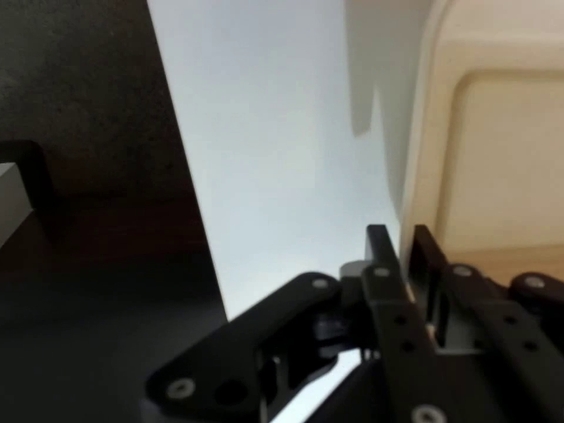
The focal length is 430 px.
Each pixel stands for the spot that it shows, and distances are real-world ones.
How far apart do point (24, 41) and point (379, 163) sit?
836mm

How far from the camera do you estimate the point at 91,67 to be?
0.830 metres

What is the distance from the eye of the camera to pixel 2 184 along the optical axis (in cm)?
75.4

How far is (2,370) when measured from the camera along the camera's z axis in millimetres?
518

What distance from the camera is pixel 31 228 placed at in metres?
0.799

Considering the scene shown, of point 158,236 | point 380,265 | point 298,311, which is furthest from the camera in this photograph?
point 158,236

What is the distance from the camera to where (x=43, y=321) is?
504 millimetres

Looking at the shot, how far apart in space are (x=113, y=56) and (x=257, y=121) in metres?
0.766

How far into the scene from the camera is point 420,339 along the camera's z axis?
0.088m

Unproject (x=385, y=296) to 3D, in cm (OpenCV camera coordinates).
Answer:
(2.7, 2.3, 11.1)

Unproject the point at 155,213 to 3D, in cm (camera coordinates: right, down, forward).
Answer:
(-23.7, 0.4, 83.6)

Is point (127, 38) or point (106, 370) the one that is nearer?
point (106, 370)

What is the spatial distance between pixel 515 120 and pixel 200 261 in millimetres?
420

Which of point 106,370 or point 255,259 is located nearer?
point 255,259

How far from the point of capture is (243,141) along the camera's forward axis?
0.168m

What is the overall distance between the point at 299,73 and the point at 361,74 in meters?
0.024

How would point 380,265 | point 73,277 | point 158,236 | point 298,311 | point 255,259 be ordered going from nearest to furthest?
1. point 298,311
2. point 380,265
3. point 255,259
4. point 73,277
5. point 158,236

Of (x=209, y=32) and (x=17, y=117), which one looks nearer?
(x=209, y=32)

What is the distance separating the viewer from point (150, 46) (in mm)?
821

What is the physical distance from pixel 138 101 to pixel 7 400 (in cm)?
54.9

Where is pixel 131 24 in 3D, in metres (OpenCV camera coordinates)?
(-0.269, -0.335, 0.802)

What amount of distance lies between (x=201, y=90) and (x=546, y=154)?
0.159m

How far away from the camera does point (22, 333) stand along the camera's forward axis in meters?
0.504
